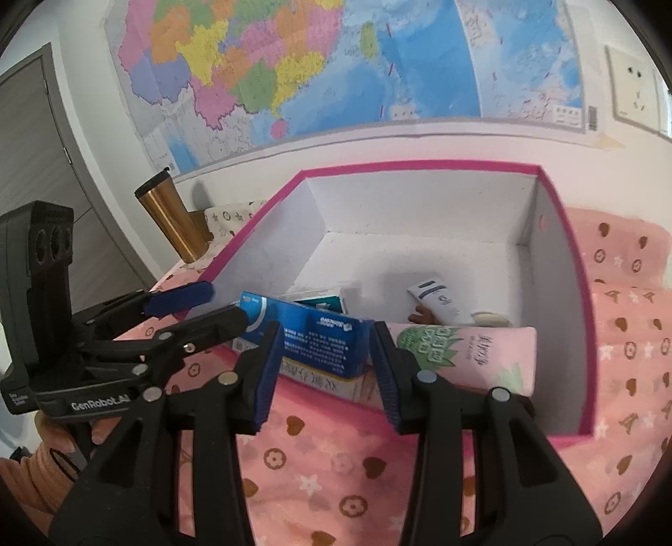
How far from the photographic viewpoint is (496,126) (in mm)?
205

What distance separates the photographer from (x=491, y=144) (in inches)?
8.70

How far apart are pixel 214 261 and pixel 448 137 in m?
0.283

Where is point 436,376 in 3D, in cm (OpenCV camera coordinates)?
(3.7, 3.7, 7.5)

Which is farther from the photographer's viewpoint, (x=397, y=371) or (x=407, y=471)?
(x=407, y=471)

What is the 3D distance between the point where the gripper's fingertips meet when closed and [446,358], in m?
0.080

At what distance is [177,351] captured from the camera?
0.107m

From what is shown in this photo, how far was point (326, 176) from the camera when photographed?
1.033ft

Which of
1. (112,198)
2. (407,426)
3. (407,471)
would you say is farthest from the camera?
(112,198)

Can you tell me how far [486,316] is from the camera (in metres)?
0.207

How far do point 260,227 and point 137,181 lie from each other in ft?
2.606

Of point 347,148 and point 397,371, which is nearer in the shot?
point 397,371

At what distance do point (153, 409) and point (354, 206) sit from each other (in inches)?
12.33

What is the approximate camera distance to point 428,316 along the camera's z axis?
207mm

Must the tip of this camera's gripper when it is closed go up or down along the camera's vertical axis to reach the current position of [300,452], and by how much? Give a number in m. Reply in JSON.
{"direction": "down", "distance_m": 0.122}

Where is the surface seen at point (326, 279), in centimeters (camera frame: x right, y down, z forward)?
(0.1, 2.0, 31.9)

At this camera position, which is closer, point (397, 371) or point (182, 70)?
point (397, 371)

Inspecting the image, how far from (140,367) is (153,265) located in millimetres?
1502

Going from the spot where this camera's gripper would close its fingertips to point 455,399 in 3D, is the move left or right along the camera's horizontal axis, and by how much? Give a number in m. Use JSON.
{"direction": "right", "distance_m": 0.038}

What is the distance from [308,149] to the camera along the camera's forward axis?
348 millimetres

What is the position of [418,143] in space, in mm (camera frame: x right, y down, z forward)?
(109, -142, 268)

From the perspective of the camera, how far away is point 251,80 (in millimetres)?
297

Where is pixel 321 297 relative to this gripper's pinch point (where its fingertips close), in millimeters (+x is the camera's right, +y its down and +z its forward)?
(-5, -9, 81)

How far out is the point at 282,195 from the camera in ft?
0.991

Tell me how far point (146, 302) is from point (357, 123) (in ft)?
0.974

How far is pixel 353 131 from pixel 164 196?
0.364 metres

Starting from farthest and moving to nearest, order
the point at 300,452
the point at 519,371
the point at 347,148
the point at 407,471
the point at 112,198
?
the point at 112,198, the point at 347,148, the point at 300,452, the point at 407,471, the point at 519,371
